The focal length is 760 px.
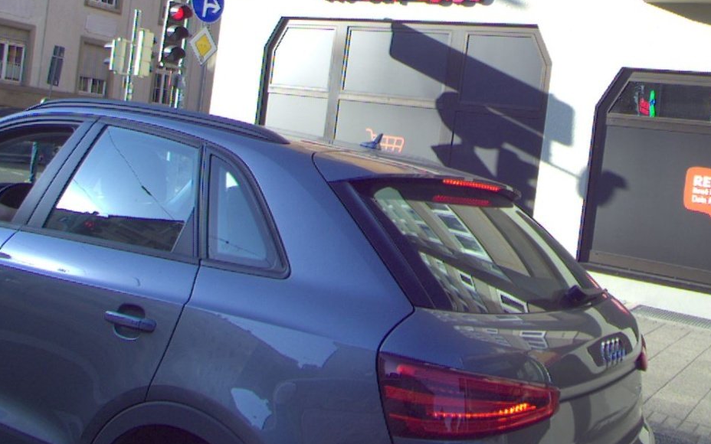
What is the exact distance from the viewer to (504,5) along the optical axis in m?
9.86

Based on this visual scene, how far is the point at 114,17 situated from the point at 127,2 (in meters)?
0.86

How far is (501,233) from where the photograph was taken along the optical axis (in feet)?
8.31

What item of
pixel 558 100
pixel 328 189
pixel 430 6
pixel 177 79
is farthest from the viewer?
pixel 177 79

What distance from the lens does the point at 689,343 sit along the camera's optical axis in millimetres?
7268

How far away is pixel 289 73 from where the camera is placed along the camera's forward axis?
475 inches

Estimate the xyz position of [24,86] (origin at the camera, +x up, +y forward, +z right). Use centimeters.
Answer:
(467, 2773, -1158)

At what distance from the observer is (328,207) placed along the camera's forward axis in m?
2.12

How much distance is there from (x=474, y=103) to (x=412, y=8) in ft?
5.62

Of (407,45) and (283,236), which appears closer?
(283,236)

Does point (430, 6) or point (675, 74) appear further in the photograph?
point (430, 6)

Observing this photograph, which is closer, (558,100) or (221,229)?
(221,229)

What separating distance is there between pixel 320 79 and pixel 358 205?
9.86 metres

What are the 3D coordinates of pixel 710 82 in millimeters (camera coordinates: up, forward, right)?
(1570, 8426, 4166)

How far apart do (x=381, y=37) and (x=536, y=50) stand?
246cm

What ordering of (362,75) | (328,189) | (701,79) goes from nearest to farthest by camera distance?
(328,189)
(701,79)
(362,75)

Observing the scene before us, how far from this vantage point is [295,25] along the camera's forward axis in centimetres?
1203

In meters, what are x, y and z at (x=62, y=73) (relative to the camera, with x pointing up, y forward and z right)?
(5.30, 28.59, -10.65)

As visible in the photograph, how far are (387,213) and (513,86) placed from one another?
26.2ft

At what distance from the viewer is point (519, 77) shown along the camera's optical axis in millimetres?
9828

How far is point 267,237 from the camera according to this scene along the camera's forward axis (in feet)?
11.2

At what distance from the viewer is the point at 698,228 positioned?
8.57m

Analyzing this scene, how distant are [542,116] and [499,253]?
24.2 ft
